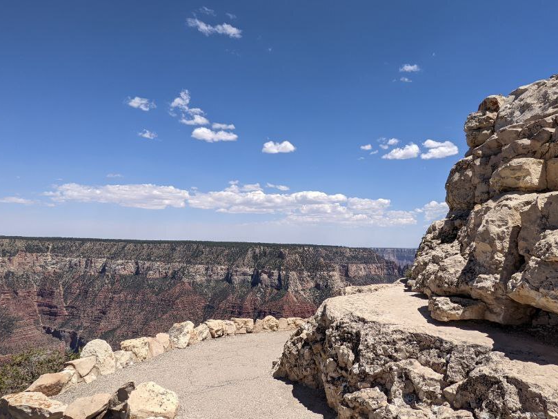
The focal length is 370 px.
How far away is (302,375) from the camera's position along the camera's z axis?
14475mm

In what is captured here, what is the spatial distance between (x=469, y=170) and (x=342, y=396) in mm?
9645

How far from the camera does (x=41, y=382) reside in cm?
1554

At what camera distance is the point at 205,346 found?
20.9m

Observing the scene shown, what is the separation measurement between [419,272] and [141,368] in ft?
42.5

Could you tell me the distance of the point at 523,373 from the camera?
7.25 m

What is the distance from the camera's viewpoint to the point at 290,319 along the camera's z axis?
25.2 meters

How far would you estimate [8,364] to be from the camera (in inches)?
849

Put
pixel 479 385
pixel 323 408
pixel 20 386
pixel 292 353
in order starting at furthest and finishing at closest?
1. pixel 20 386
2. pixel 292 353
3. pixel 323 408
4. pixel 479 385

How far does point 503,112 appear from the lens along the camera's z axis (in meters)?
13.3

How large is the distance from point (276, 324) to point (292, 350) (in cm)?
985

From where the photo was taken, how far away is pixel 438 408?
8636 millimetres

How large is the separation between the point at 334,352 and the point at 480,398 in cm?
511

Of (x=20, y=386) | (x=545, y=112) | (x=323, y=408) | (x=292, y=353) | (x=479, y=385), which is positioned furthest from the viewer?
(x=20, y=386)

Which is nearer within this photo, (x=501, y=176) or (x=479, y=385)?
(x=479, y=385)

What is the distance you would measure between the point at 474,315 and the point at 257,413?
7548 mm

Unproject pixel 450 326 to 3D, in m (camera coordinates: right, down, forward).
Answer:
(5.02, 3.38, 10.24)

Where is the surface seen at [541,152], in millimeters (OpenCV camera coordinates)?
(8083, -1743, 10152)

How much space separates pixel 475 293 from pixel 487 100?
9093 mm

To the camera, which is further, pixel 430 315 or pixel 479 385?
pixel 430 315

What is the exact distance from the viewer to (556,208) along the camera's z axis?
8.10m

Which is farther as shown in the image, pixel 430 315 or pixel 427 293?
pixel 427 293

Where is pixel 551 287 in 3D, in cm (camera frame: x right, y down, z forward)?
(605, 172, 747)
